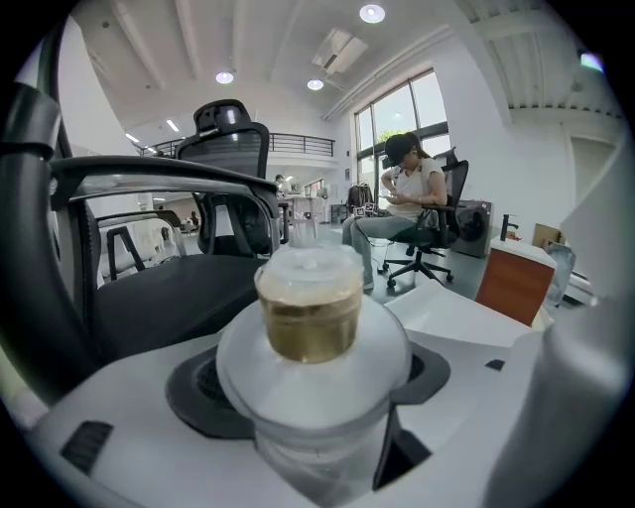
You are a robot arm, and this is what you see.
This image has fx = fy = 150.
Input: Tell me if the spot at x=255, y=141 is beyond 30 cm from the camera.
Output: Yes.
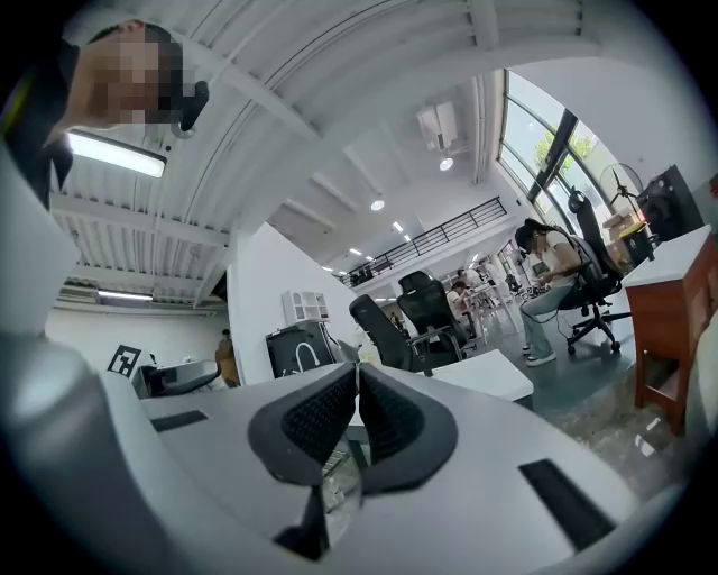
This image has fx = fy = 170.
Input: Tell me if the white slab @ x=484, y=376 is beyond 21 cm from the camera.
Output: Yes.
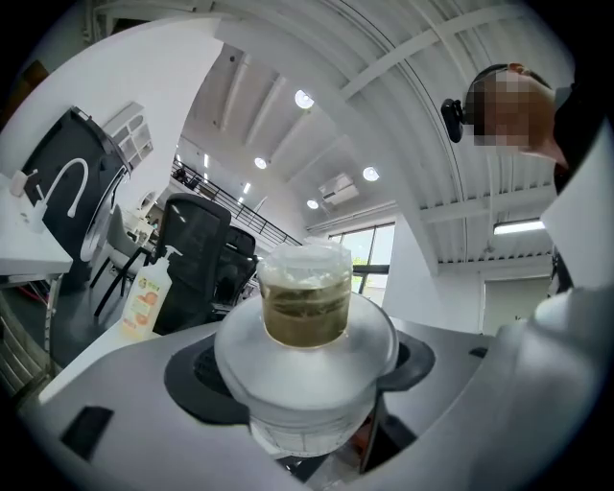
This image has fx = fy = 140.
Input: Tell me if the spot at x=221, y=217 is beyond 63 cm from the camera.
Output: No.
